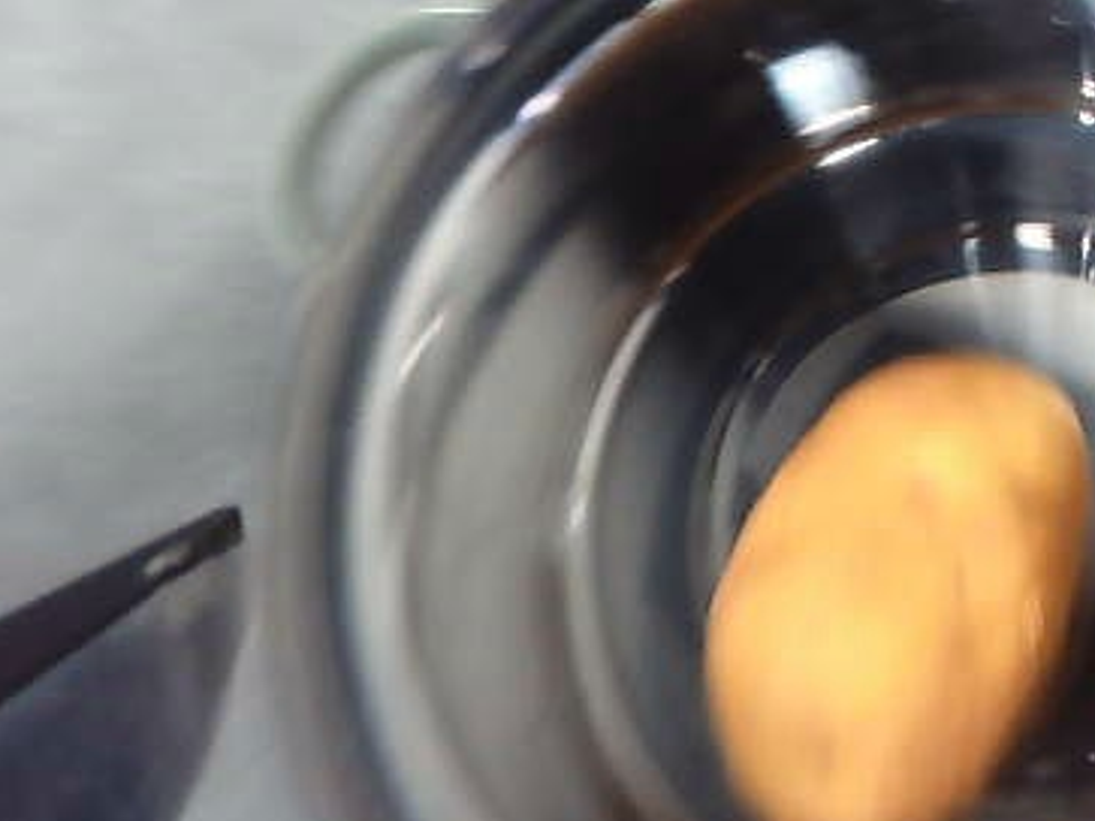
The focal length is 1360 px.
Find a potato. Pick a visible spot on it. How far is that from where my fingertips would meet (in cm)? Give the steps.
Where the fingertips would meet: pixel (731, 544), depth ~ 13.4 cm
Potato: pixel (900, 590), depth ~ 23.0 cm
Ahead = object depth - fingertip depth = 23.0 - 13.4 = 9.6 cm
Right of the fingertips ~ 2.8 cm
Down from the fingertips ~ 2.6 cm
Total distance = sqrt(ahead**2 + right**2 + down**2) = sqrt(9.6**2 + 2.8**2 + 2.6**2) = 10.3 cm
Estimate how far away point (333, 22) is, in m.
0.462
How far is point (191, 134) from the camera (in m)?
0.460
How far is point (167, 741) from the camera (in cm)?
11.2
